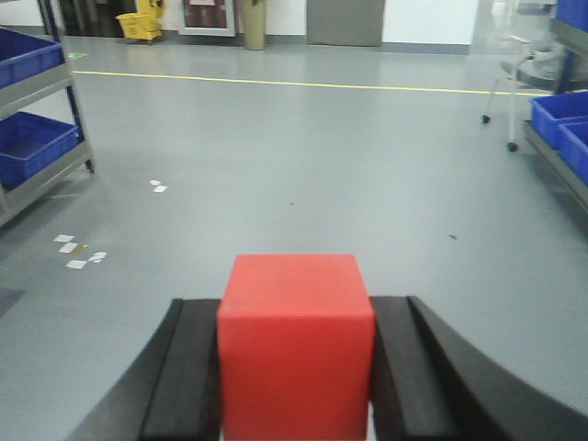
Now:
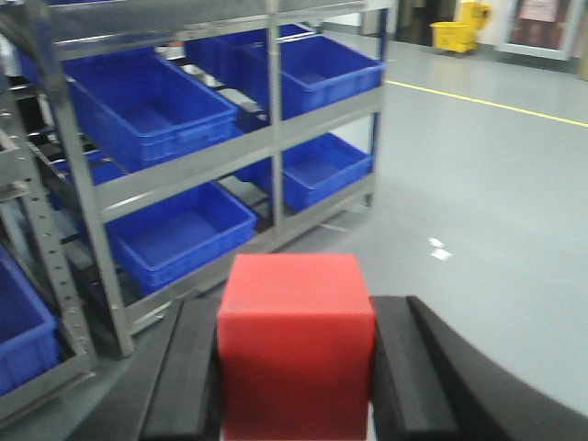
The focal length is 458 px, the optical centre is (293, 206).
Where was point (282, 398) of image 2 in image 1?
moved
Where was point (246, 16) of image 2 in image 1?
out of view
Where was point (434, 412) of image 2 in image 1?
on the gripper
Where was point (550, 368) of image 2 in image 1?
[451, 298]
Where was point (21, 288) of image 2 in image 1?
out of view
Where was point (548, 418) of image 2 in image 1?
on the gripper
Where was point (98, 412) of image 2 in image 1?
on the gripper
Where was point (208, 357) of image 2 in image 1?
on the gripper
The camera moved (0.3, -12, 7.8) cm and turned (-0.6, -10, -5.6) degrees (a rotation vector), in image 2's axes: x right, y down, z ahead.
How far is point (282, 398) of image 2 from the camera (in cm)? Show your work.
Match in image 1: it moved, so can't triangulate
Depth by eye ≈ 9.6 cm
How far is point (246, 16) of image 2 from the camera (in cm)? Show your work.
Match in image 1: out of view, so can't triangulate
Depth by eye ≈ 124.1 cm
